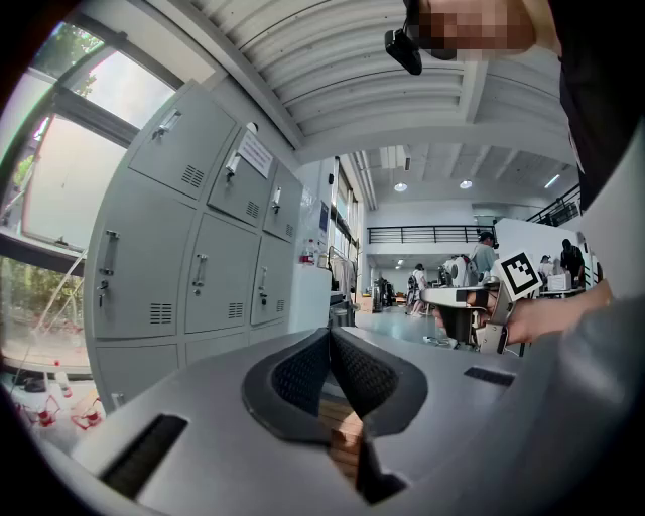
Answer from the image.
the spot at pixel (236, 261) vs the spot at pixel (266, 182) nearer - The spot at pixel (236, 261).
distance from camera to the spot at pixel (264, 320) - 27 inches.
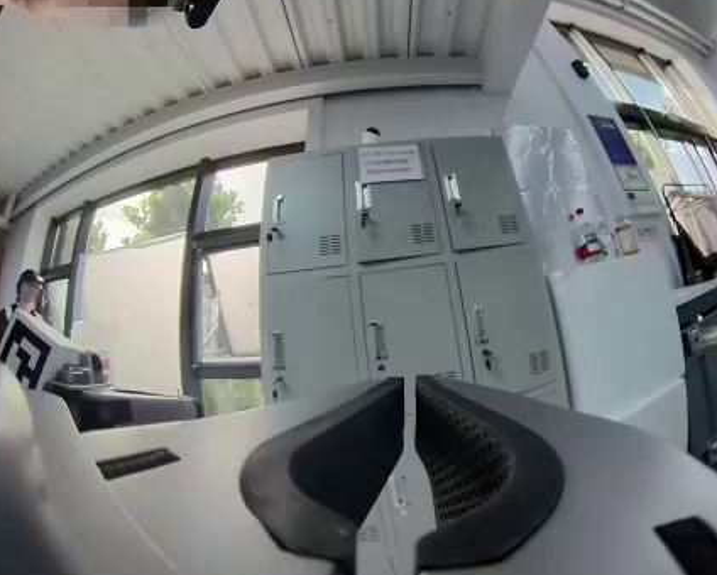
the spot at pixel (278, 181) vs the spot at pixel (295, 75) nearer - The spot at pixel (278, 181).
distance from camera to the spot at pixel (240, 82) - 53 inches.
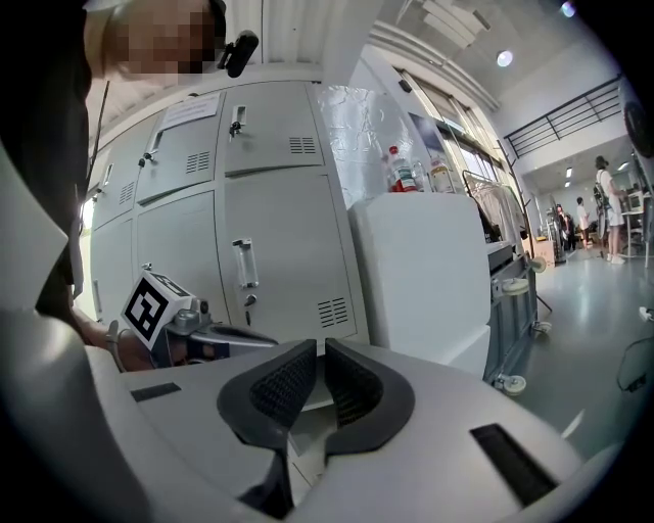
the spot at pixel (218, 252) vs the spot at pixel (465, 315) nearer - The spot at pixel (218, 252).
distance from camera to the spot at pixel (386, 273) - 13 inches.
